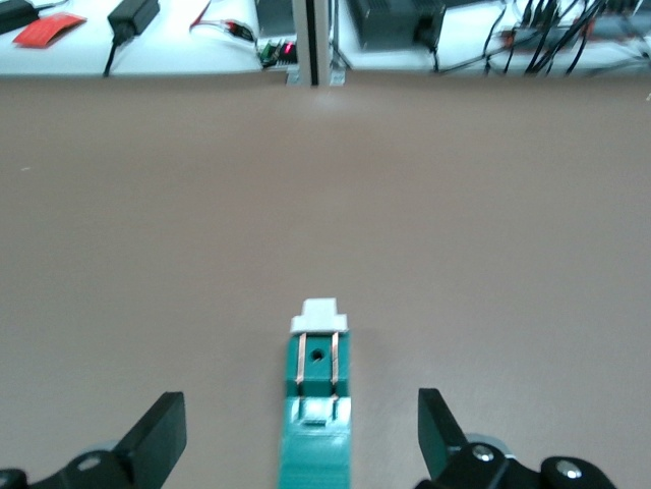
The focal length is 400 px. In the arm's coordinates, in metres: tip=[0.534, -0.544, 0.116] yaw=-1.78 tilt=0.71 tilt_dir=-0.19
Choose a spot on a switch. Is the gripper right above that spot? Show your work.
Switch: at (316, 406)
Going straight down, the gripper lands at: (316, 439)
Gap right in the picture ~ 0.000 m
Gap up in the picture ~ 0.018 m
Picture right, in the arm's axes = (cos(yaw), sin(yaw)) = (cos(-1.78), sin(-1.78)) = (-0.208, -0.978)
Picture up, in the arm's axes = (-sin(yaw), cos(yaw)) = (0.978, -0.208)
Move = gap right * picture right + gap up * picture up = 0.000 * (-0.208, -0.978) + 0.018 * (0.978, -0.208) = (0.018, -0.004) m
Target = tip + move = (0.534, -0.544) + (0.018, -0.004) = (0.552, -0.548) m
Length of the move = sqrt(0.018**2 + (-0.004)**2) = 0.018 m
Lined up (within 0.02 m)? 0.018 < 0.02, so yes
